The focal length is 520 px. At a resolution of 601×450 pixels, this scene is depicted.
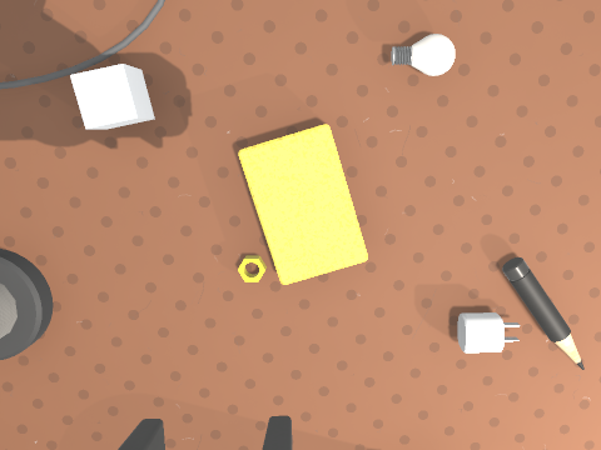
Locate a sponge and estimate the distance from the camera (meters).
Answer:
(303, 204), 0.399 meters

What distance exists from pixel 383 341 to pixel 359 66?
0.744ft

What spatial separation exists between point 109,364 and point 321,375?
0.179m

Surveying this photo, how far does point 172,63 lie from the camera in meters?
0.409

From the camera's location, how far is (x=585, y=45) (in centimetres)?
39.1

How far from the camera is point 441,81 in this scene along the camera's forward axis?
40.1cm

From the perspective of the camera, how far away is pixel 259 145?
393 millimetres

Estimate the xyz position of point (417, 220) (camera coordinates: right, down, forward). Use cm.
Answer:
(9.6, -0.4, 42.2)

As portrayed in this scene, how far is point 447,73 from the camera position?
400 mm

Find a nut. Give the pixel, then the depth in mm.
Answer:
(247, 274), 430 mm

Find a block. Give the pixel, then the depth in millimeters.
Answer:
(112,96), 378 millimeters

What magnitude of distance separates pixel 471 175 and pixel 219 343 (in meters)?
0.251

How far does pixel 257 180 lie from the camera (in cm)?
39.7

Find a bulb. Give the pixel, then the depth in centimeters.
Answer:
(427, 55), 37.2 centimeters

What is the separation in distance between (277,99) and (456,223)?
0.573 ft

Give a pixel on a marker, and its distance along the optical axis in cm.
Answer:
(541, 306), 41.0 cm

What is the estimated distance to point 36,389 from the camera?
1.520ft

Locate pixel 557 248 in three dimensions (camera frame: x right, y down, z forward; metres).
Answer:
(0.213, 0.019, 0.420)

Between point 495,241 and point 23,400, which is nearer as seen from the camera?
point 495,241

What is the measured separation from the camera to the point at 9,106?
0.421 meters

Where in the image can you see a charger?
[482, 333]
